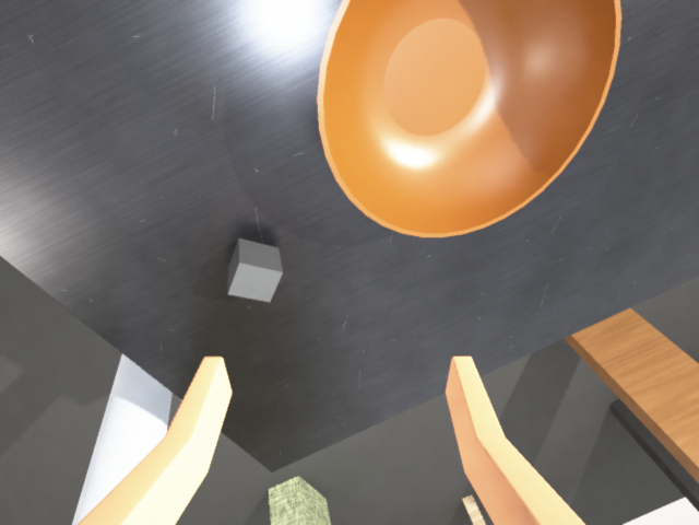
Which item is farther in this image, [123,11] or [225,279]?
[225,279]

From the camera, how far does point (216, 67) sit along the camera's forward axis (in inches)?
9.02

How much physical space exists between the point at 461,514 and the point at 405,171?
8.999 ft

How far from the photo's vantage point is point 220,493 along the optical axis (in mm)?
1633

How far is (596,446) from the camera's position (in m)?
2.31

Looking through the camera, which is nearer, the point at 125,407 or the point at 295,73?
the point at 295,73

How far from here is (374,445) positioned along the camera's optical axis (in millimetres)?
1708

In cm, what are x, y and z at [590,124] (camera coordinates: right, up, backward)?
(15.0, 8.6, -24.5)

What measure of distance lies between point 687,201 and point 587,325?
0.17m

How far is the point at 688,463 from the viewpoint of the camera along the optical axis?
1.04 m

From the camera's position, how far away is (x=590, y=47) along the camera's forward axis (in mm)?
231

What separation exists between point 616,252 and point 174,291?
0.43 m

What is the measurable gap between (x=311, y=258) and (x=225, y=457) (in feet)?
4.79

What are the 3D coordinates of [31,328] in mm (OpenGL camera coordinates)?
(-801, -166, -993)

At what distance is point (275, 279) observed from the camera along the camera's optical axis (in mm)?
284

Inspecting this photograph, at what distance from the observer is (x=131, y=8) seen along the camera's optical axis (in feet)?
0.67

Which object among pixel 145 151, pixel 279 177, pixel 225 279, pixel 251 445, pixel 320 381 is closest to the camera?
pixel 145 151
